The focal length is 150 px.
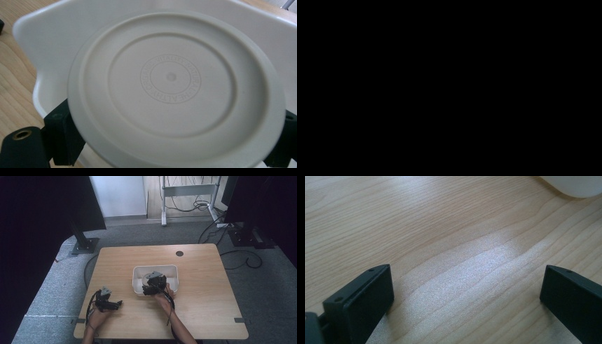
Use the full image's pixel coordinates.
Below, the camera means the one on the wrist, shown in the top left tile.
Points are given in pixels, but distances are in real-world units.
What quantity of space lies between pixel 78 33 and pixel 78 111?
82 millimetres

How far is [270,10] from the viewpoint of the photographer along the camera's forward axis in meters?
0.278

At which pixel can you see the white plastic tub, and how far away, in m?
(42, 52), 0.103 m

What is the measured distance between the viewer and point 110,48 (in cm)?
8.2

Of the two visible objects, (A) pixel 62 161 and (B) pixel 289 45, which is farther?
(B) pixel 289 45

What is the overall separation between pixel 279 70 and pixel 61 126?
153mm

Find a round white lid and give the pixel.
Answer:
(175, 87)

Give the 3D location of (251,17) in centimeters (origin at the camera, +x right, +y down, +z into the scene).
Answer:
(7.5, -4.8, 11.0)

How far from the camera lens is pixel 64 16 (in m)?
0.106

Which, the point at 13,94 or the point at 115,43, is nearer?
the point at 115,43

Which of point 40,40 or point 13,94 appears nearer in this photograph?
point 40,40

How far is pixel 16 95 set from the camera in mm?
159

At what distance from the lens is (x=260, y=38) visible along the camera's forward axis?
0.374ft

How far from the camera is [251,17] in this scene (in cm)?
10.9

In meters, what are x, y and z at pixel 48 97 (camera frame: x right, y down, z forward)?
(-0.076, 0.010, 0.114)

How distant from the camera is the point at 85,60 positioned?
74mm

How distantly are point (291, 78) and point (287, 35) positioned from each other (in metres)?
0.035

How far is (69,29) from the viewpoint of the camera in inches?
4.44

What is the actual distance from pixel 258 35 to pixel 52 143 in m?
0.148
